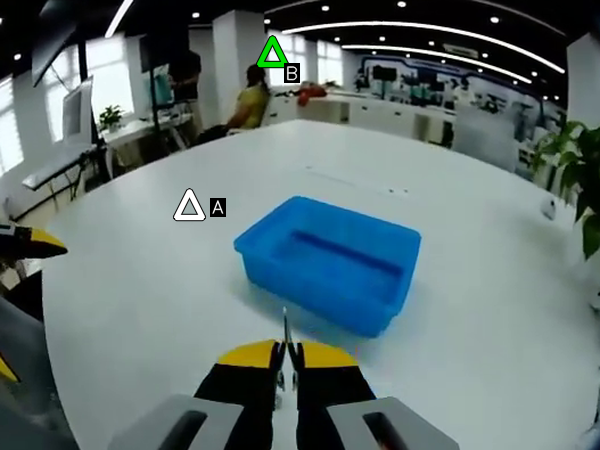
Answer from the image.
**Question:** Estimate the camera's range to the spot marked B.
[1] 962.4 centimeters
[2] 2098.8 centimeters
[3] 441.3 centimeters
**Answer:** [3] 441.3 centimeters

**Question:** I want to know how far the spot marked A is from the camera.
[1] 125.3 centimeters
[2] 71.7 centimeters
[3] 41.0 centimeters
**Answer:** [3] 41.0 centimeters

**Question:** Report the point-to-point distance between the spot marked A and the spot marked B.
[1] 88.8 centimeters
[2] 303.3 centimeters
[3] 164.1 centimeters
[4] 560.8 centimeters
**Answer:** [4] 560.8 centimeters

